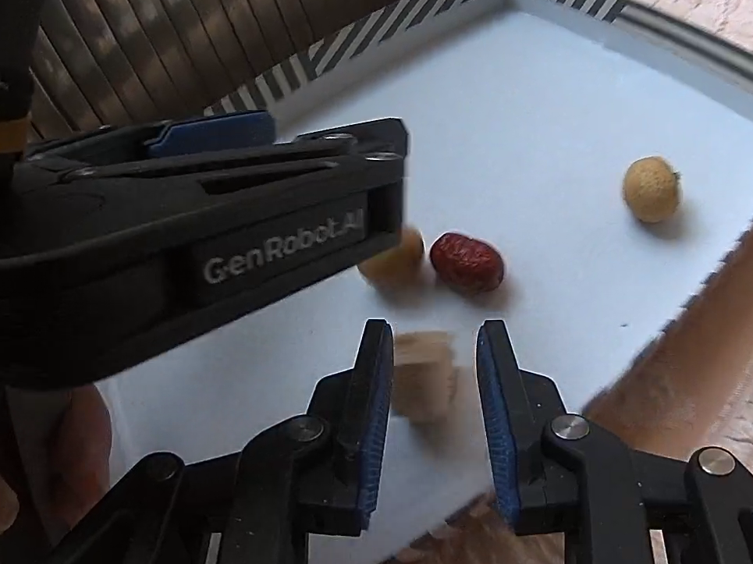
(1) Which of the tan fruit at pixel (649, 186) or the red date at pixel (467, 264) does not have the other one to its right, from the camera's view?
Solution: the tan fruit
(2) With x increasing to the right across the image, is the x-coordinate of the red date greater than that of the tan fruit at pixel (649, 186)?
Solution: no
